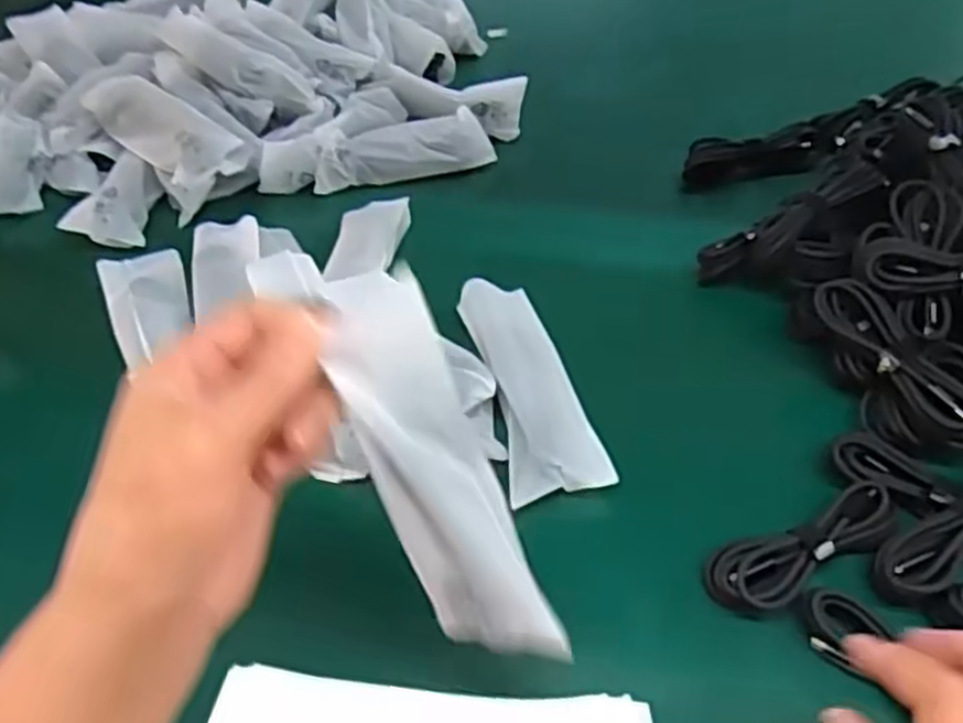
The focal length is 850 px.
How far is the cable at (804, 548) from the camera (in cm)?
43.8
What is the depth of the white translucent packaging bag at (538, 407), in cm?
50.8
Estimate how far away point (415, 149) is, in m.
0.672
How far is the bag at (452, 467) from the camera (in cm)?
32.1
